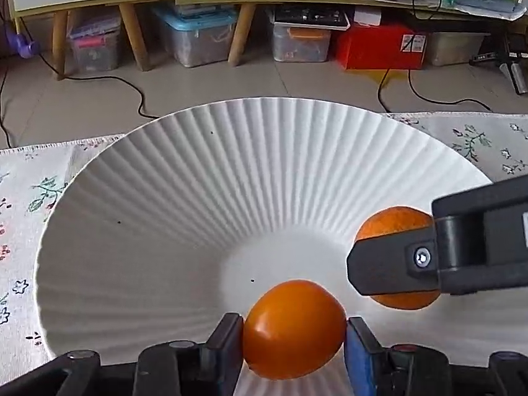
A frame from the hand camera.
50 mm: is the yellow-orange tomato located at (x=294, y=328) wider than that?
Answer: No
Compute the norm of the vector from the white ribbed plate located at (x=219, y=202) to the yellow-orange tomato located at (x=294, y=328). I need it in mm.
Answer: About 106 mm
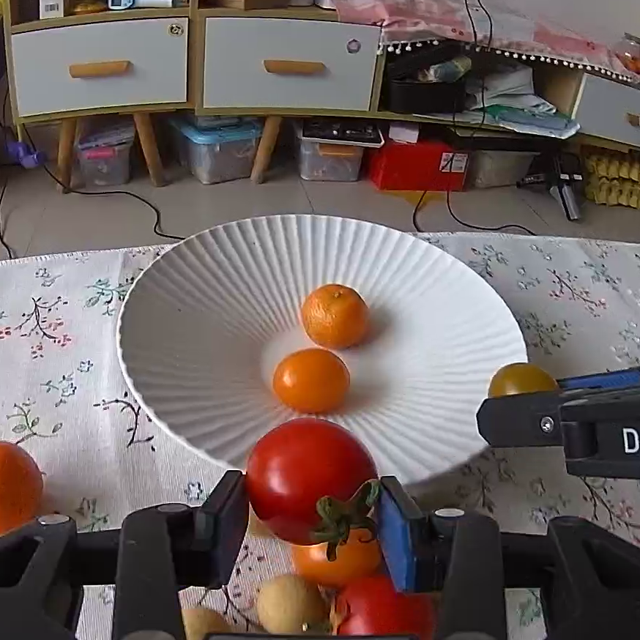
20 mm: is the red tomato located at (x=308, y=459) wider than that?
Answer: Yes
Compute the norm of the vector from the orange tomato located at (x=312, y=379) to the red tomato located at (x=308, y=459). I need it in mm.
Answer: About 120 mm
